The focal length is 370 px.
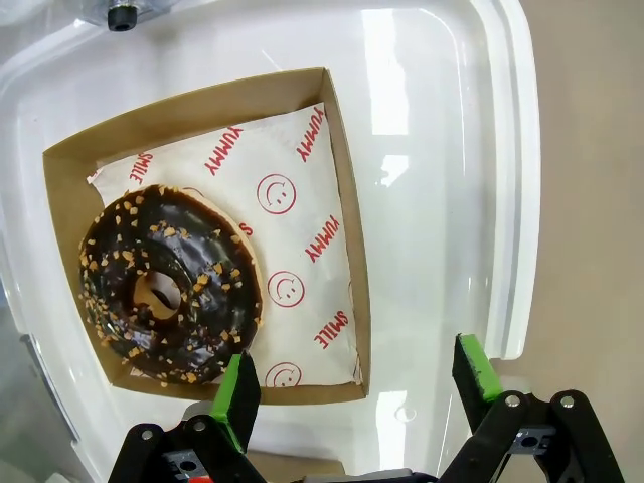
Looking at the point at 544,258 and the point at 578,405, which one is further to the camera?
the point at 544,258

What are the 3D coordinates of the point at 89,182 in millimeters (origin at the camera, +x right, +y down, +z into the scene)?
(-117, -32, 158)

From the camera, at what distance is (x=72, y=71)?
14.3 centimetres

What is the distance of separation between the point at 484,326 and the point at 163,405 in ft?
0.634

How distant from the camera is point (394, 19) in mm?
127

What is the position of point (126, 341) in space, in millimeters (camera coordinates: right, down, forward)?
(-91, 45, 151)

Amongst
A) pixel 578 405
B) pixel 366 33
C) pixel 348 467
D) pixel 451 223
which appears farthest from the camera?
pixel 348 467

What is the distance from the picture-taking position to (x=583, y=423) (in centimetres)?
7.2

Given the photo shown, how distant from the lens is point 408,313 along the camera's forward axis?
16.6cm

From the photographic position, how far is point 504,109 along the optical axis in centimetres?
12.3

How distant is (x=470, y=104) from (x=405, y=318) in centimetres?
10.1

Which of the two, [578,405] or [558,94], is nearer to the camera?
[578,405]

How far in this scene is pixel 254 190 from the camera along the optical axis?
0.158 meters

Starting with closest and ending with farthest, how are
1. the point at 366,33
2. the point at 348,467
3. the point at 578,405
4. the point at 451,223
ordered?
the point at 578,405, the point at 366,33, the point at 451,223, the point at 348,467

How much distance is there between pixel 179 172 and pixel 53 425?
24.1 centimetres

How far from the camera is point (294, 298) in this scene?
0.555ft

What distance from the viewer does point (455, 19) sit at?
123mm

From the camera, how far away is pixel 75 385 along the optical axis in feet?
0.701

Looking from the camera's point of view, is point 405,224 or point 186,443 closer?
point 186,443

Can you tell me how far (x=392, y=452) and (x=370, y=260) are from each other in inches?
4.82

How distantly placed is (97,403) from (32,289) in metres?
0.094

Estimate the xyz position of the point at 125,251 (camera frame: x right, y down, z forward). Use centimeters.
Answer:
(-8.4, 0.2, 14.2)
